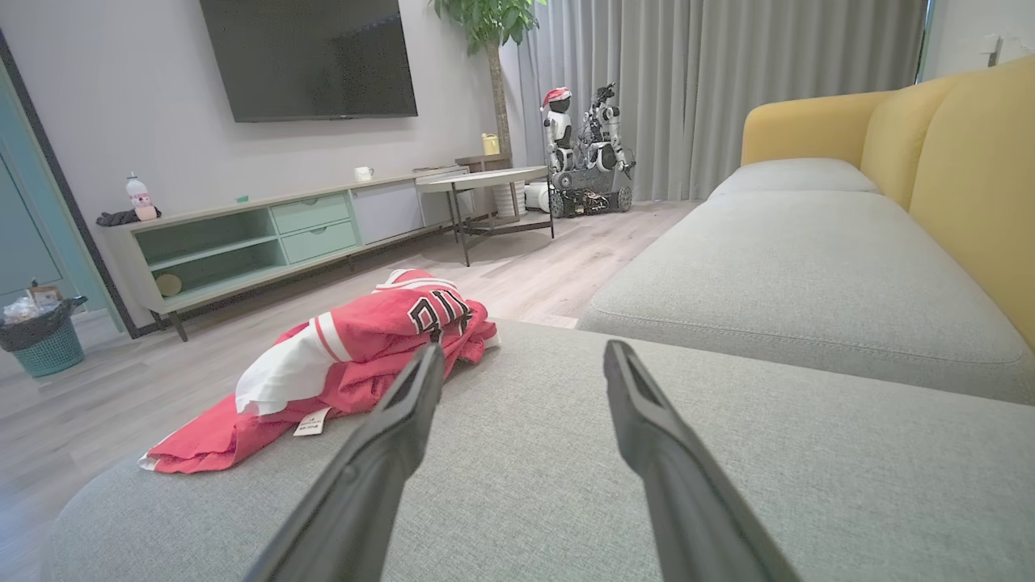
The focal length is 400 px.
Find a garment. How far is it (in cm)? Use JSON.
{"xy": [332, 364], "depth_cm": 35.7}
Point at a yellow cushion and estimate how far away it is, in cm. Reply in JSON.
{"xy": [900, 120], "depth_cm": 127.5}
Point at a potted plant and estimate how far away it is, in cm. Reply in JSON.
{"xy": [497, 21], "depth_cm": 298.4}
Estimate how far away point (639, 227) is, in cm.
263.6
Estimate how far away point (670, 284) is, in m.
0.630
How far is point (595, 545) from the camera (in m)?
0.215
